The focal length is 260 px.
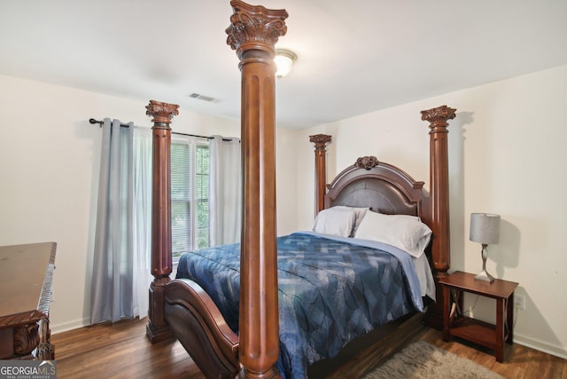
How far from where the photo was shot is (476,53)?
78.9 inches

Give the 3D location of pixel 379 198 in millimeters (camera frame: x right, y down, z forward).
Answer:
(1171, 108, 3211)

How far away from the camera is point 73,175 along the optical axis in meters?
2.72

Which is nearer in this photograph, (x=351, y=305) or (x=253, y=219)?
(x=253, y=219)

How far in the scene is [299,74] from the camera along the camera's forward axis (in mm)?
2361

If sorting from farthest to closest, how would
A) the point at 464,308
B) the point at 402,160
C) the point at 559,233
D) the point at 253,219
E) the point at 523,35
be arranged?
the point at 402,160
the point at 464,308
the point at 559,233
the point at 523,35
the point at 253,219

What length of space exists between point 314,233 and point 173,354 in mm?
1877

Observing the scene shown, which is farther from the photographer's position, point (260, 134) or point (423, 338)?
point (423, 338)

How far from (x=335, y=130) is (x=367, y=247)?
6.69 feet

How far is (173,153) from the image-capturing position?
3.33 metres

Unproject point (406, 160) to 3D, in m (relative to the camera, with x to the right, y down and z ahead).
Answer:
(1.50, -0.36, 3.22)

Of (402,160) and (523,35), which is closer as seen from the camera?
(523,35)

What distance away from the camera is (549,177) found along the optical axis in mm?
2248

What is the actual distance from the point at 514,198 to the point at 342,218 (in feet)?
5.34

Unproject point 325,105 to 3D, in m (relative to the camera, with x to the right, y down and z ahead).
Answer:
(0.52, -1.03, 3.23)

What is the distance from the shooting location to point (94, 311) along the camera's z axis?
2.68m

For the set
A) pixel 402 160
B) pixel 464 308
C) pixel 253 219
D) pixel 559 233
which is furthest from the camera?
pixel 402 160

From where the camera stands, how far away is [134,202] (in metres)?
2.93

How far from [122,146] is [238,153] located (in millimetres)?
1413

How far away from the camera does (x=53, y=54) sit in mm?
2004

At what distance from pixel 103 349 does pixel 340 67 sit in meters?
3.19

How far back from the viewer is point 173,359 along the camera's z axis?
7.15 feet

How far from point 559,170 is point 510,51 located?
1.09m
